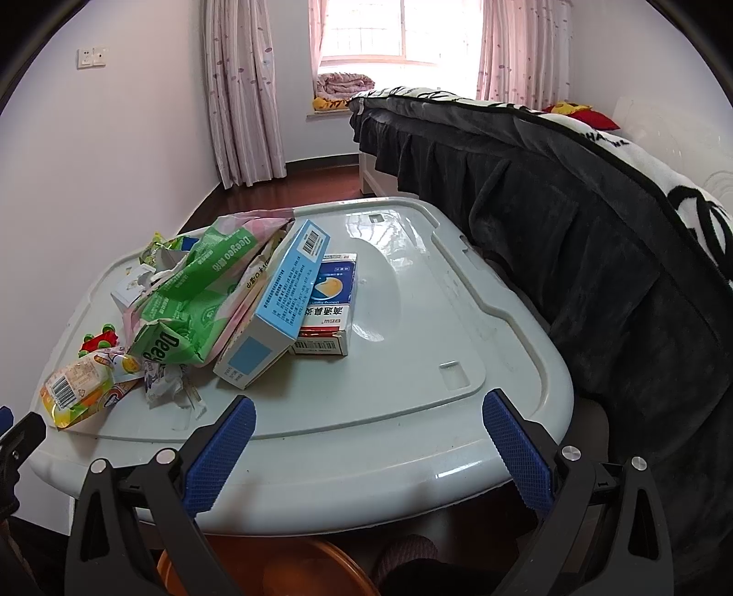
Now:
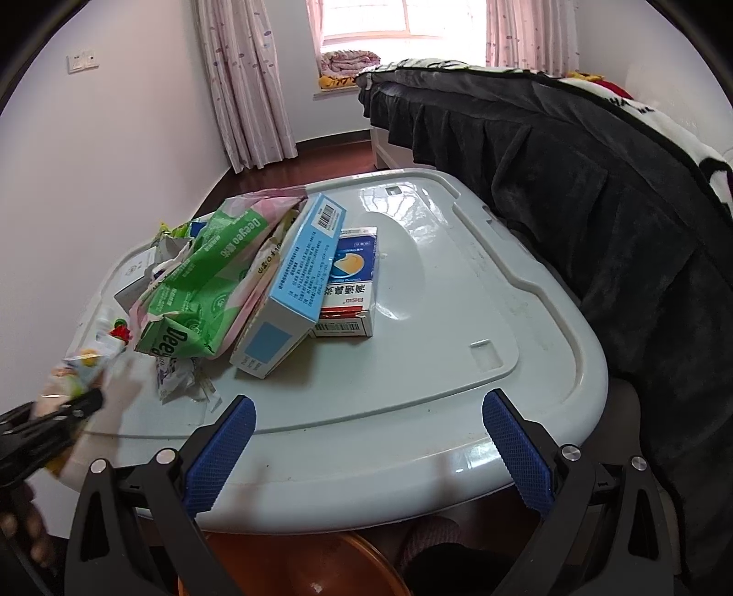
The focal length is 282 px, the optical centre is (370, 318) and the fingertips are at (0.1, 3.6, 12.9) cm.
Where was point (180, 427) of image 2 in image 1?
[166, 432]
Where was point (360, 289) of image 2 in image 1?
[338, 311]
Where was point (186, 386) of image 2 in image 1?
[174, 391]
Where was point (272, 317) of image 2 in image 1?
[256, 333]
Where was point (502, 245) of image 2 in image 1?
[476, 274]
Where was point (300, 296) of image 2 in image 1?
[283, 315]
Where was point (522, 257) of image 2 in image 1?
[494, 286]
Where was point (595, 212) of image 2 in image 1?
[566, 244]
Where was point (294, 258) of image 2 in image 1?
[279, 280]
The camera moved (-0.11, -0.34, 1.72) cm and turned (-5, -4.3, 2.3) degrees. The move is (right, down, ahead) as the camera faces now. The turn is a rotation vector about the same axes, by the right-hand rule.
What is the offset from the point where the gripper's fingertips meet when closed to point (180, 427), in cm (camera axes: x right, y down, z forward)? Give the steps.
Same point in image 1: (166, 432)
Lens distortion: too large to triangulate
Estimated depth ≈ 17.4 cm
Right of the camera ≈ -15.1 cm
Down from the camera ≈ 8.7 cm
Offset = (right, down, depth) - fingertips = (-15.1, 8.7, 17.4) - (0.1, 3.6, 12.9) = (-15.2, 5.1, 4.5) cm
Between the fingers? no
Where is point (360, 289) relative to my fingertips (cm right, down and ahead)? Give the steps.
Same point in image 1: (338, 311)
Lens distortion: small
With the camera's turn undone = (338, 311) rotated by (5, 4.3, -2.3) degrees = (358, 287)
Shift in x = 358 - 360 = -2 px, too small to triangulate
Estimated depth ≈ 21.0 cm
Right of the camera = (x - centre x) * depth / focal length = (360 - 370) * 21.0 / 282 = -0.7 cm
Down from the camera = (y - centre y) * depth / focal length = (289 - 318) * 21.0 / 282 = -2.2 cm
Offset = (right, down, depth) - fingertips = (-0.7, -2.2, 21.0) - (0.1, 3.6, 12.9) = (-0.8, -5.8, 8.1) cm
Between the fingers? no
